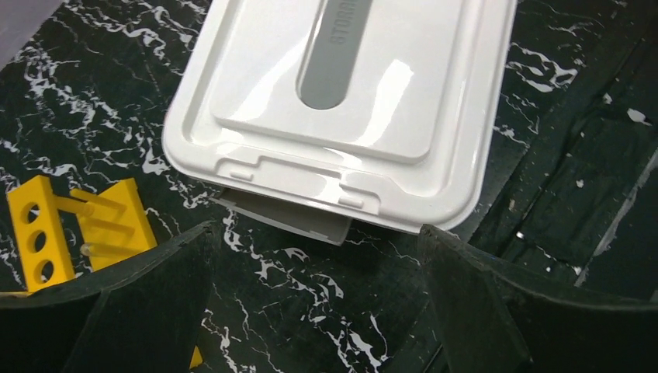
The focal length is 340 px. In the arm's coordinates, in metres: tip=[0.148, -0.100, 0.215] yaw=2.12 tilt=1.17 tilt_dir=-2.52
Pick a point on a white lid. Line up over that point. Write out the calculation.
White lid: pixel (332, 113)
Spot straight below the gripper: (353, 263)
Offset right in the image ~ 0.000 m
Offset up in the image ~ 0.083 m
Image right, in the arm's axes = (cos(yaw), sin(yaw)) = (cos(2.12), sin(2.12)) = (-0.522, 0.853)
Image up, in the arm's axes = (-sin(yaw), cos(yaw)) = (-0.853, -0.522)
Move = offset right * image right + offset up * image up = 0.000 * (-0.522, 0.853) + 0.083 * (-0.853, -0.522) = (-0.071, -0.043) m
Goal = tip + move = (0.148, -0.100) + (-0.071, -0.043) = (0.077, -0.143) m
Distance to move = sqrt((-0.071)**2 + (-0.043)**2) = 0.083 m
Lined up before the move (within 0.02 m)? 0.083 >= 0.02, so no
